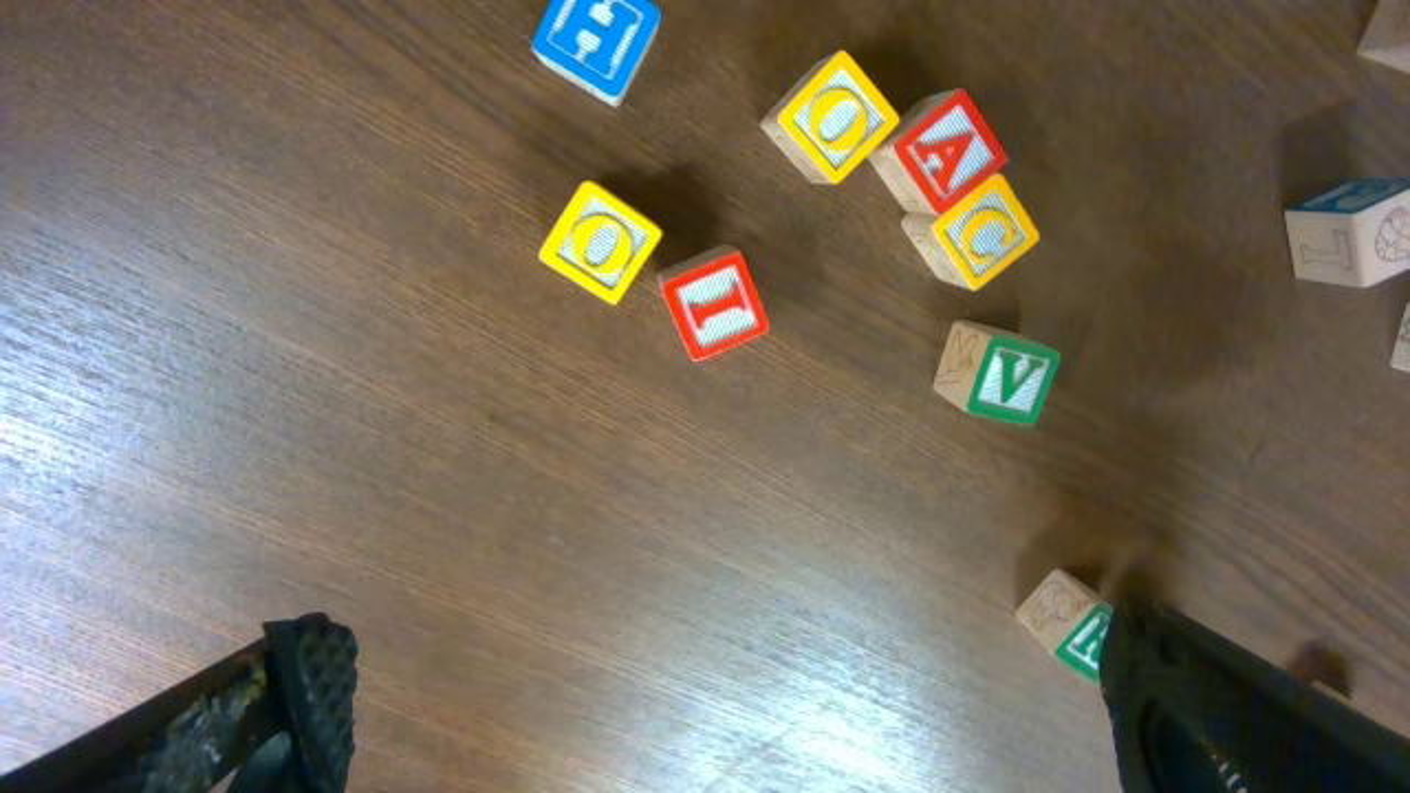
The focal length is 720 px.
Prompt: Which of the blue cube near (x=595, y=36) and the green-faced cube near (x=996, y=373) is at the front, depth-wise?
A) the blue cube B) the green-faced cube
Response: A)

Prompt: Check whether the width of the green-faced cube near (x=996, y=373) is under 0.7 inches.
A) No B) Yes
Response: A)

